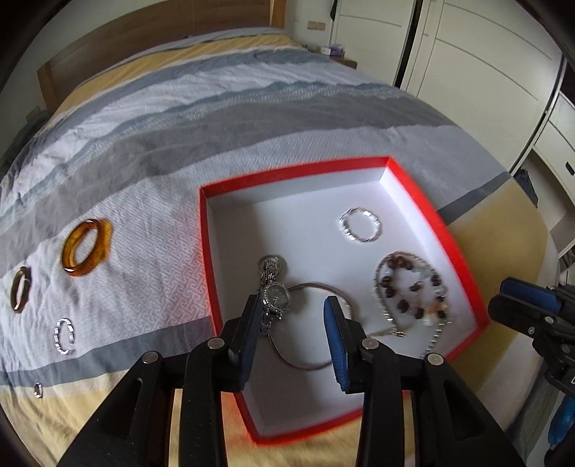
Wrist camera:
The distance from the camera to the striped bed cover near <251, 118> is 12.2in.
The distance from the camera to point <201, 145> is 10.3in.
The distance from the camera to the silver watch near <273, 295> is 6.6in.
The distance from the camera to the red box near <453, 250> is 6.4in.
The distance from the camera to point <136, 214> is 7.7in.
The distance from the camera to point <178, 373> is 2.4in.
